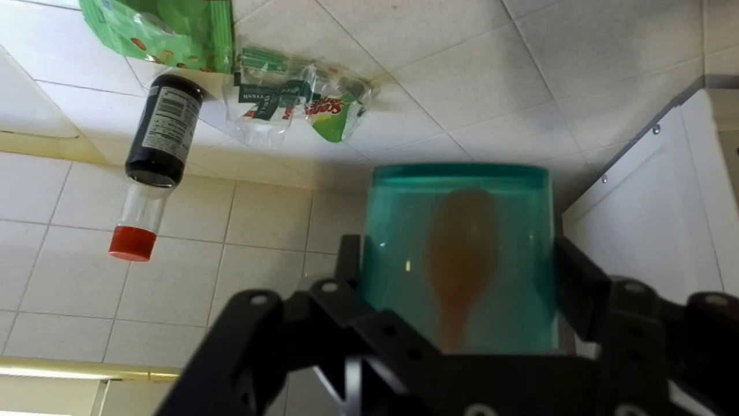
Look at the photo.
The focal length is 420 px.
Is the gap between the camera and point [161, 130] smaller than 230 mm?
no
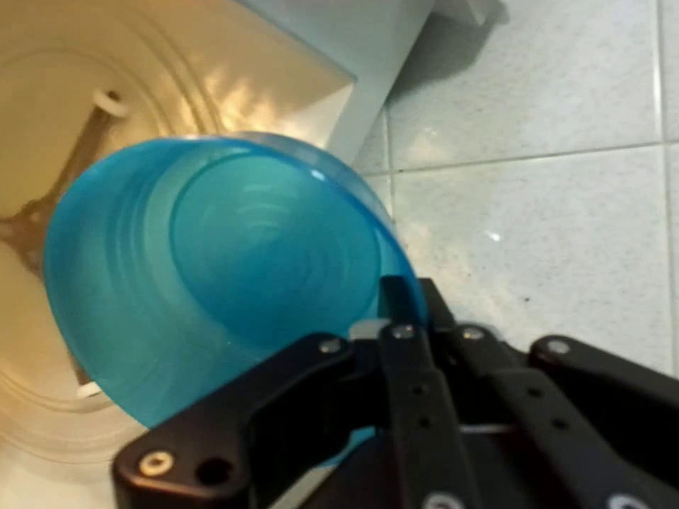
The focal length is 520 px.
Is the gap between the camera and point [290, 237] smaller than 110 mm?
no
